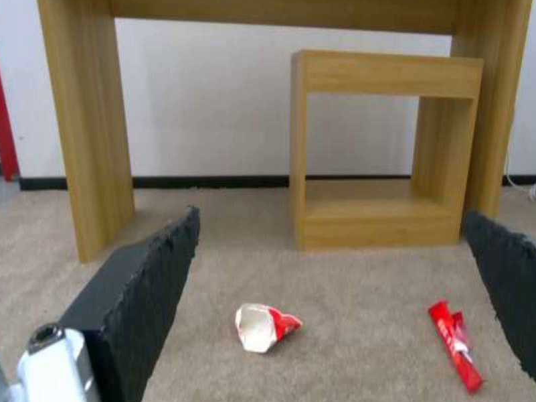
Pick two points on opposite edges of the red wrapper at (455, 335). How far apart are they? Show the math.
True size: about 20.5 cm
Edge pixels: (439, 301), (480, 387)
Apparent size = sqrt((480 - 439)^2 + (387 - 301)^2) = 95 px
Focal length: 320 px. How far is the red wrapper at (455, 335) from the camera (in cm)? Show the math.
Depth = focal length * true size / apparent size = 320 * 20.5 / 95 = 69.1 cm
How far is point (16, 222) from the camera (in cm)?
120.5
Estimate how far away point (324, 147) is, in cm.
164.4
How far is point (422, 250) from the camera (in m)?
1.124
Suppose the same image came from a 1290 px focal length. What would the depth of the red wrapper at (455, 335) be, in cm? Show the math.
Depth = focal length * true size / apparent size = 1290 * 20.5 / 95 = 278.4 cm
